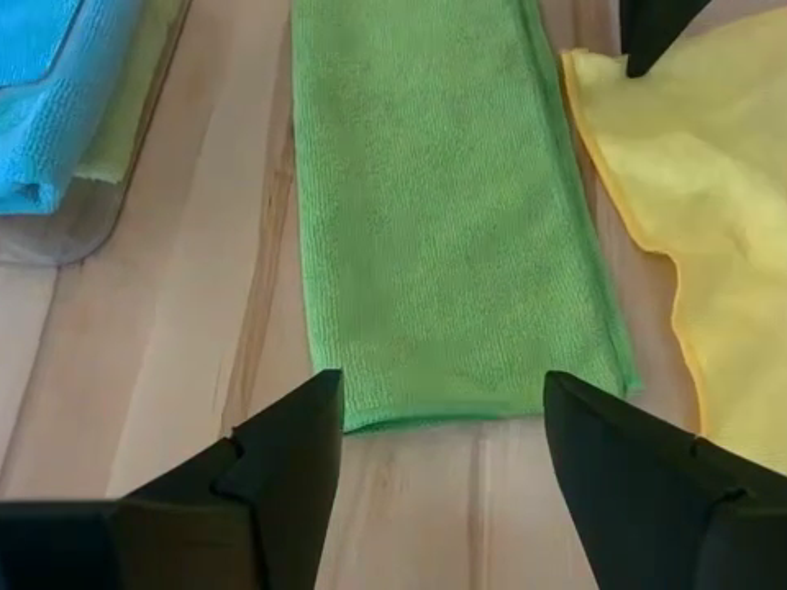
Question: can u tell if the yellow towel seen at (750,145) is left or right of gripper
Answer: I'm going with right.

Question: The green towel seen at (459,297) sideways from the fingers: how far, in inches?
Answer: Roughly 0.8 in right.

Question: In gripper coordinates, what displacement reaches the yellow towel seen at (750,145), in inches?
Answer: The gripper should go 7.3 in right, 1.4 in up and 8.2 in forward.

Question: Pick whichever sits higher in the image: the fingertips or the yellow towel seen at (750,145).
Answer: The yellow towel seen at (750,145) is higher in the image.

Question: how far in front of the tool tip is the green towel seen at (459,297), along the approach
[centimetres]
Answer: Still 15.4 cm.

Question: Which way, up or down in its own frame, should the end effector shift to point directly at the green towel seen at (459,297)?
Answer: In the tool frame, pointing straight at the green towel seen at (459,297) requires the gripper to move down.

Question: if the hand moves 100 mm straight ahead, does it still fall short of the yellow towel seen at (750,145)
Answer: Yes

